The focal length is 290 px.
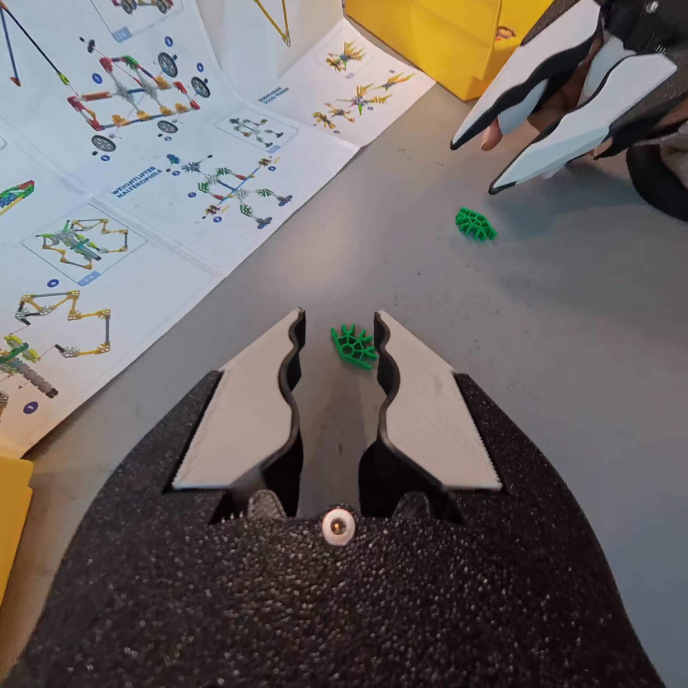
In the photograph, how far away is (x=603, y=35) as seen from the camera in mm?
191

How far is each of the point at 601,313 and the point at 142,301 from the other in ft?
1.070

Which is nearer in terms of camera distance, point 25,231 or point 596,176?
point 25,231

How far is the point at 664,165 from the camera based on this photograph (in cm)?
26.6

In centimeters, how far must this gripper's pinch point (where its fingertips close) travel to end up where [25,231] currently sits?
25.2

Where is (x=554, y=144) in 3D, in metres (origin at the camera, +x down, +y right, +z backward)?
(-0.124, 0.131, -0.180)

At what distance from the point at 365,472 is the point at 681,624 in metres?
0.160

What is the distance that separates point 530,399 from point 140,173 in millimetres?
352

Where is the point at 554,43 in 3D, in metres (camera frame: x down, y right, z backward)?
(-0.188, 0.132, -0.181)

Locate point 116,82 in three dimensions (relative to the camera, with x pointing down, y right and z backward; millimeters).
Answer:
(-227, -197, -250)

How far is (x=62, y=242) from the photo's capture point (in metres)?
0.212

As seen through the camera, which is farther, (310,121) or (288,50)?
(288,50)

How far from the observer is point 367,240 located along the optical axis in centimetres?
23.3

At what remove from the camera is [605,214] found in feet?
0.854

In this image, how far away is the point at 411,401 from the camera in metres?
0.084

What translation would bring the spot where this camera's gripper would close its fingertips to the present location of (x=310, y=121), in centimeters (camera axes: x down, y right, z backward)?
(-21.7, -3.5, -14.7)

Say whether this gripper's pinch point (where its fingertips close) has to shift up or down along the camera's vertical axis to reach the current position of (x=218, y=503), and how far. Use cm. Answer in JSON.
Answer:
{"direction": "down", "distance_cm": 4.7}

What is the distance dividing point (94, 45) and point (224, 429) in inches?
13.54

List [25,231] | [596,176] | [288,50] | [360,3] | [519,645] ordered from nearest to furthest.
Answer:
[519,645], [25,231], [596,176], [288,50], [360,3]

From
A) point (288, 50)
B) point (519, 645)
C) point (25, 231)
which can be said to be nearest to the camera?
point (519, 645)

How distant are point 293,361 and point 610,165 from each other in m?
0.393

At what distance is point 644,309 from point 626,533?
15.9 centimetres

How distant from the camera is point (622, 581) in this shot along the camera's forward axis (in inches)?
5.57

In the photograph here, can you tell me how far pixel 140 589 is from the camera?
0.045m

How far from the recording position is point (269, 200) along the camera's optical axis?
24.7cm

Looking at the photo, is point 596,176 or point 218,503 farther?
point 596,176

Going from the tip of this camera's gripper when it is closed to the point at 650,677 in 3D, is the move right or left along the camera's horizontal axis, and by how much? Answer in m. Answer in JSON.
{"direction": "right", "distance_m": 0.043}
